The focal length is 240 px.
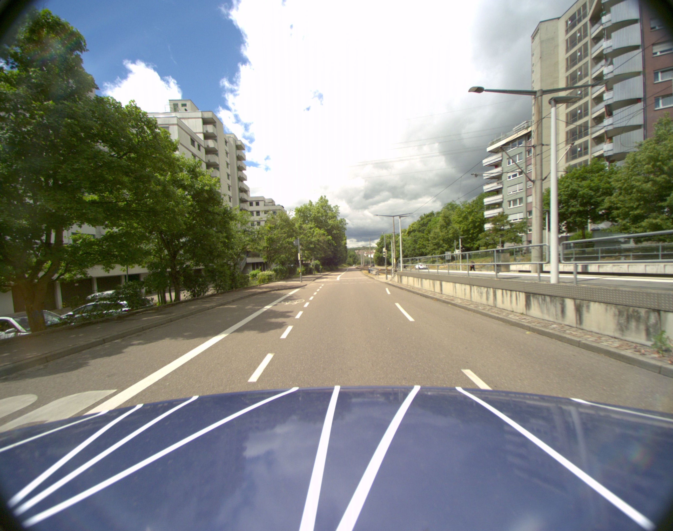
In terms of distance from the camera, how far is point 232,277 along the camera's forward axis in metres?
16.4

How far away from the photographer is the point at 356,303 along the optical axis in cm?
998

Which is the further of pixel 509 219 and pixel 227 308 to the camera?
pixel 509 219

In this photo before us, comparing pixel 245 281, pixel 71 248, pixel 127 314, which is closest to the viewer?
pixel 71 248

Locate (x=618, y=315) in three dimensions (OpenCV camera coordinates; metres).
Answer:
(4.66, 0.79, 3.92)

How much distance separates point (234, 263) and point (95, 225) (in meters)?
10.9

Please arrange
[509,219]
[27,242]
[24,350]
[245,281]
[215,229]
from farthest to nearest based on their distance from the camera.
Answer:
[509,219], [245,281], [215,229], [27,242], [24,350]

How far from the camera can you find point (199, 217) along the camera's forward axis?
449 inches

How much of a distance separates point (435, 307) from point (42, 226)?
11397mm

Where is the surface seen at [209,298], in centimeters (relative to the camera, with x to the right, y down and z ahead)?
(-685, 162, 1262)

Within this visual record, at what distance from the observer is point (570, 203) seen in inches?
829

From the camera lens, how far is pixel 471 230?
54.2 meters

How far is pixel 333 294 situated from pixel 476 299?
292 inches

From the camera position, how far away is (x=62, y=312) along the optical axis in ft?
21.3

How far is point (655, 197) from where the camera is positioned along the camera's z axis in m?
17.1

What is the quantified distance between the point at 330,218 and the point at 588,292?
6075cm

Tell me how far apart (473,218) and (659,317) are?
5785 cm

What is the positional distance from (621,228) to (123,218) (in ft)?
97.0

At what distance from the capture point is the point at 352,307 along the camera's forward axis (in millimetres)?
8886

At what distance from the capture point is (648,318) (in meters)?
3.54

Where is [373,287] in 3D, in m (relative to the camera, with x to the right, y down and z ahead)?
(2.43, 1.32, 16.17)

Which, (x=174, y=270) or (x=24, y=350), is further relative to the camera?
(x=174, y=270)
